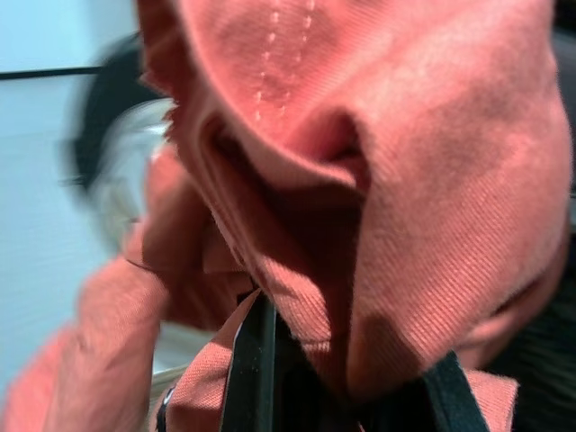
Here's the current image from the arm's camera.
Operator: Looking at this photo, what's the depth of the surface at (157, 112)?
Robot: 33.4 cm.
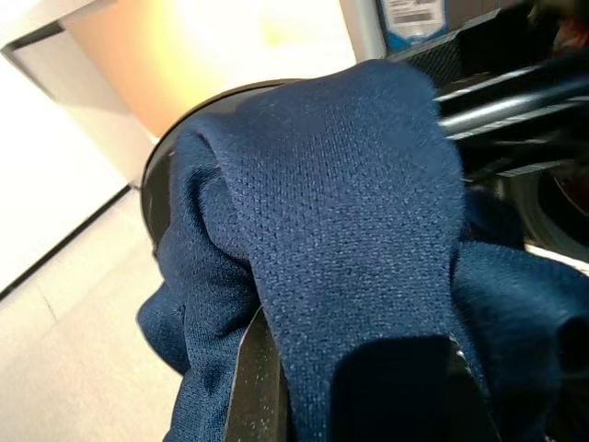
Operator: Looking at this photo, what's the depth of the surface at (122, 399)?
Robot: 90.9 cm.
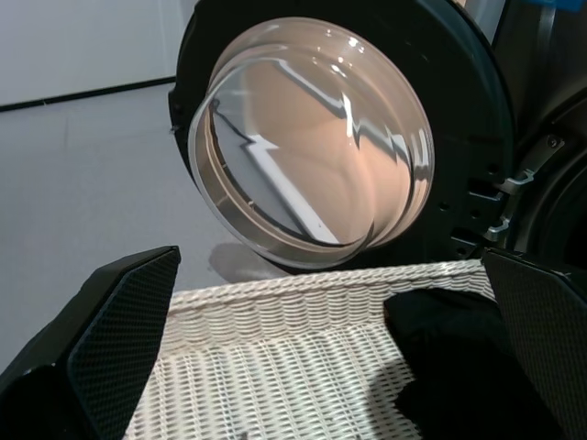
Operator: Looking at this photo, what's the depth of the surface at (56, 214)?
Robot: 97.6 cm.
